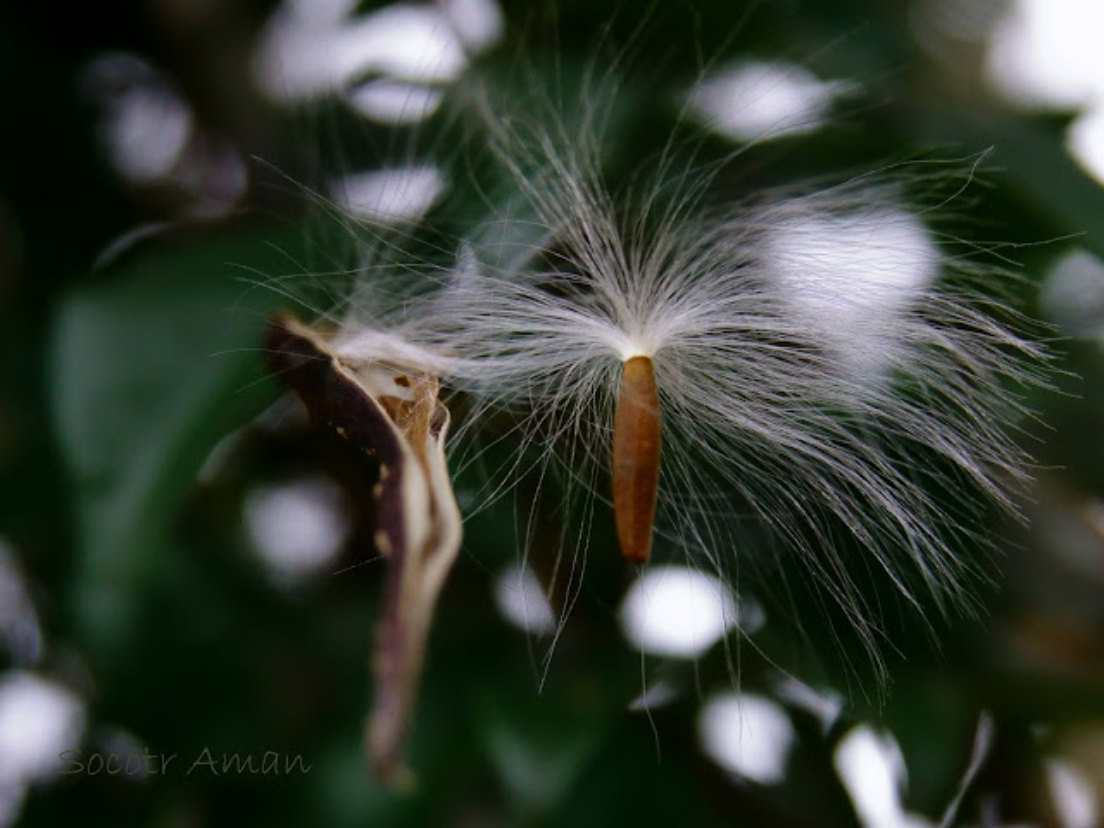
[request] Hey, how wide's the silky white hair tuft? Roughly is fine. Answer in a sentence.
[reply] That'd be about 4 cm.
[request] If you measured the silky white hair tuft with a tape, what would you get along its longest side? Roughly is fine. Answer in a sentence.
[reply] It's 6 cm long.
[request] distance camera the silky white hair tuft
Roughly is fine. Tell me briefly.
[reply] Looks like 13 cm.
